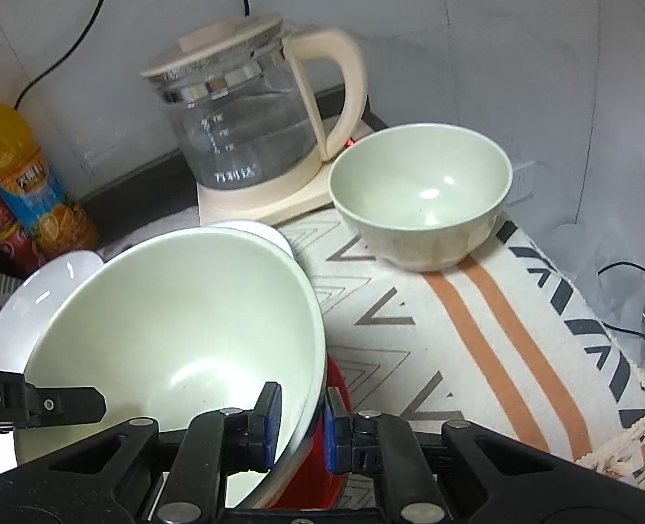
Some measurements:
Which is the far one, pixel x=214, y=513 or pixel x=274, y=120? Reply in plain English. -> Pixel x=274, y=120 is the farther one.
Which is the far one, pixel x=211, y=172 or pixel x=511, y=454? Reply in plain English. -> Pixel x=211, y=172 is the farther one.
Which is the far one, pixel x=26, y=230 or pixel x=187, y=326? Reply in plain English. -> Pixel x=26, y=230 is the farther one.
What's the depth to pixel x=171, y=266 in cm? Round it. Reply in plain English. -> It's about 19 cm away.
How far apart, point to point, are pixel x=171, y=266 and pixel x=214, y=513 in cm? Round it. Reply in plain English. -> Estimated: 15 cm.
